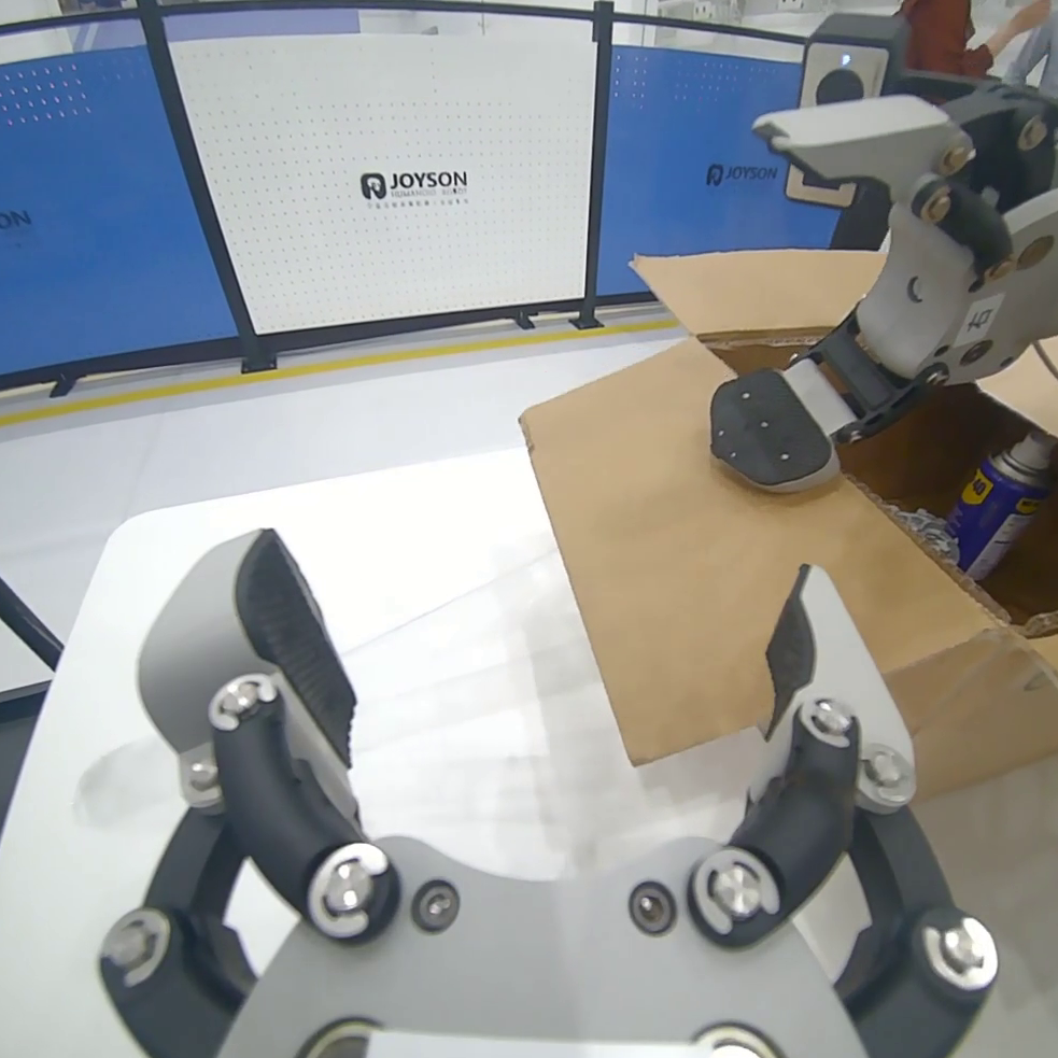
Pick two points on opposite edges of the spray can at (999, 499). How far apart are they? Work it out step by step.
Physical size ~ 4.7 cm
Opposite edges: (971, 480), (1031, 522)
Size in the image = sqrt((1031 - 971)**2 + (522 - 480)**2) = 73 px
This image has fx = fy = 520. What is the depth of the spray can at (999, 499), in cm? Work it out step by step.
Distance from the camera = focal length * physical size / size in the image = 520 * 4.7 / 73 = 33.5 cm
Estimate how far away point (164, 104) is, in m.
1.50
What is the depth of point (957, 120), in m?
0.12
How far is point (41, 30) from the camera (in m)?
1.27
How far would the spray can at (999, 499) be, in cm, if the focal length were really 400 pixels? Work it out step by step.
Distance from the camera = focal length * physical size / size in the image = 400 * 4.7 / 73 = 25.8 cm
